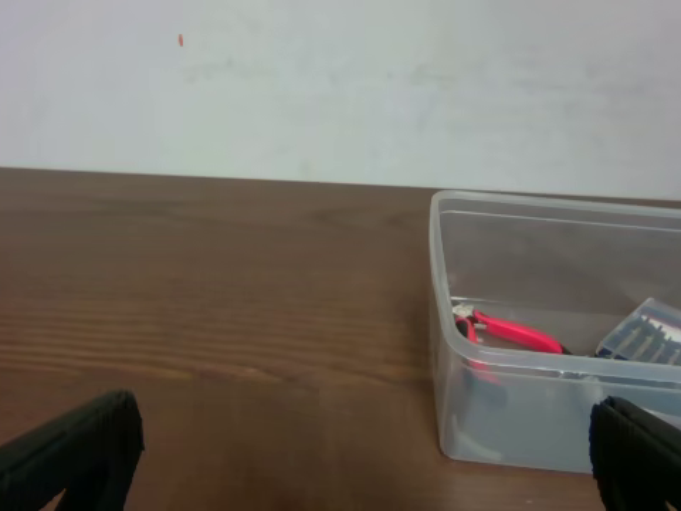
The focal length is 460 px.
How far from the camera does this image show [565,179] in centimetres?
58.7

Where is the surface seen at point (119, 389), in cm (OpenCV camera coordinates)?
(-14.4, 8.8, 31.1)

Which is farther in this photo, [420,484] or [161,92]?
[161,92]

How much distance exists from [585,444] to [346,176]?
0.431 m

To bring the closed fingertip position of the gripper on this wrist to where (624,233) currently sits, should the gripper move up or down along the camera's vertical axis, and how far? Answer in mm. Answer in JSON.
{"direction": "up", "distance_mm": 52}

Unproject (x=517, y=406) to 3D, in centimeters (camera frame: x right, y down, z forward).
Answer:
(8.9, 7.6, 22.5)

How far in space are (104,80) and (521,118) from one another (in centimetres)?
49.8

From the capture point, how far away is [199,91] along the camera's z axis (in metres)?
0.555

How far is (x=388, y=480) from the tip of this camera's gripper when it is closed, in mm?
189

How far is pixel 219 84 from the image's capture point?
0.549 m

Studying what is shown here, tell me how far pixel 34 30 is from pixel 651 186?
0.772 meters

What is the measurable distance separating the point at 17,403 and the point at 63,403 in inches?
1.08

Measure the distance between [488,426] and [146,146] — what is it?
0.533 metres

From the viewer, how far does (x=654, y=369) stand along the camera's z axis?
216mm

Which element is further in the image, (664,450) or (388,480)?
(388,480)

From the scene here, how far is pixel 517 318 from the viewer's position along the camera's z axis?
381mm

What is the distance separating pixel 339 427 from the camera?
0.287 m

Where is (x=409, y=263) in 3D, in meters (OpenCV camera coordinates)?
(0.068, 0.008, 0.451)

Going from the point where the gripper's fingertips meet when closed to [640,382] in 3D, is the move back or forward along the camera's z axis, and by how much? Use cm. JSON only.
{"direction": "forward", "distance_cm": 11.9}

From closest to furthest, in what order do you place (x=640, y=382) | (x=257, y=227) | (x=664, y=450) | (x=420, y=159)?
1. (x=664, y=450)
2. (x=640, y=382)
3. (x=257, y=227)
4. (x=420, y=159)

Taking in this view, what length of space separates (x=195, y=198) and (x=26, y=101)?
0.236 m

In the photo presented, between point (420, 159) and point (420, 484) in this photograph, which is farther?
point (420, 159)

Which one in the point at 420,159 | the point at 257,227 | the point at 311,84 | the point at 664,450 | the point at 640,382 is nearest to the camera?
the point at 664,450

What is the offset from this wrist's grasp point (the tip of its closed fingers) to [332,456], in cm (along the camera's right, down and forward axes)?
(-0.9, 8.4, 17.5)

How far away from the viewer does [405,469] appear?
0.264m

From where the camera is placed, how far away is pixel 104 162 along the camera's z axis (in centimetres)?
61.0

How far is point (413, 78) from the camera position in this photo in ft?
1.738
